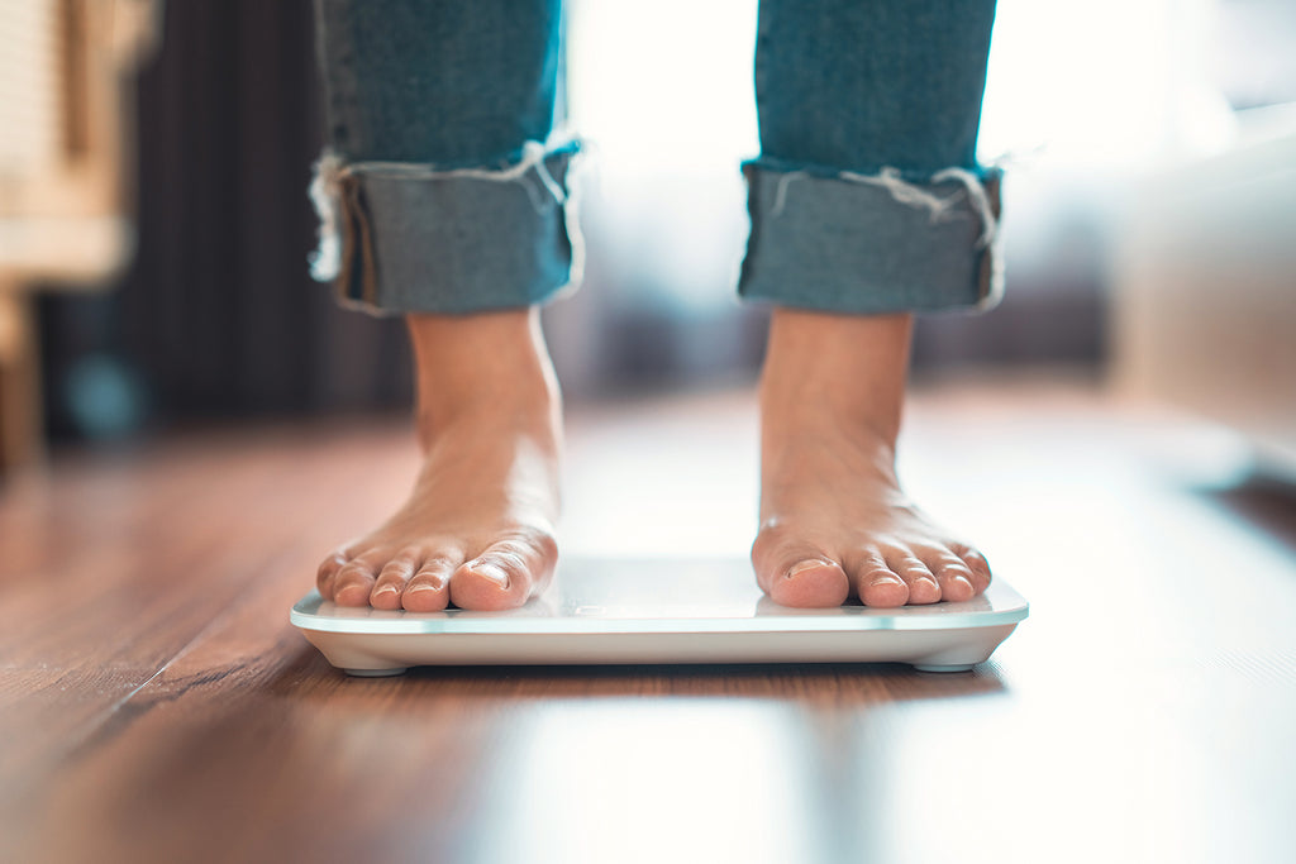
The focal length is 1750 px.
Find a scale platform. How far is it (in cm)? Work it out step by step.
Position in the image: (663, 626)
Edges: (295, 626), (1027, 610)
Apparent span = √((1027 − 295)² + (626 − 610)²) = 732 px
Actual span ≈ 29.9 cm
Distance = focal length × actual span ÷ apparent span = 1750 × 29.9 ÷ 732 = 71.5 cm
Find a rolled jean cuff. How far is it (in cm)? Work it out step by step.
Position in the image: (446, 232)
Edges: (322, 237), (573, 227)
Apparent span = √((573 − 322)² + (237 − 227)²) = 251 px
Actual span ≈ 12.1 cm
Distance = focal length × actual span ÷ apparent span = 1750 × 12.1 ÷ 251 = 84.4 cm
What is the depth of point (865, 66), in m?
0.791
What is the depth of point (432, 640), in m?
0.712
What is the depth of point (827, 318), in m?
0.839
